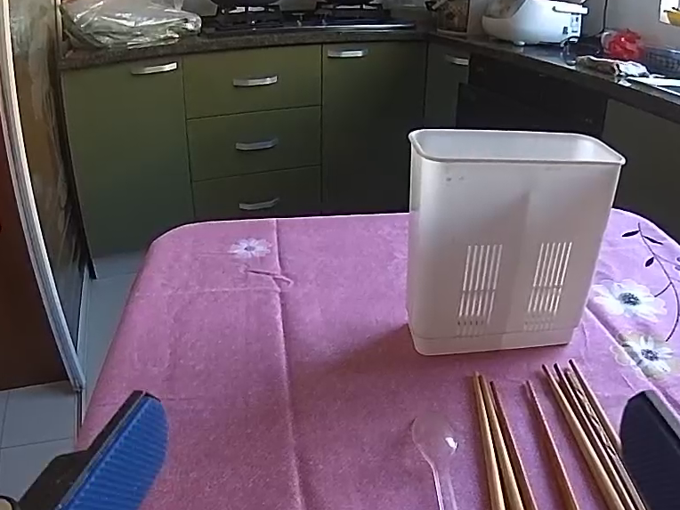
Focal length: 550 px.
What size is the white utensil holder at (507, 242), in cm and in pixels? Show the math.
Actual size ≈ 16.6 cm
Opposite edges: (512, 350), (517, 131)
Size in the image = √((517 - 512)² + (350 - 131)²) = 219 px
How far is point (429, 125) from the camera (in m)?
2.005
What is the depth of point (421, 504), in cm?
28.7
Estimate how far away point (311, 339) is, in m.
0.420
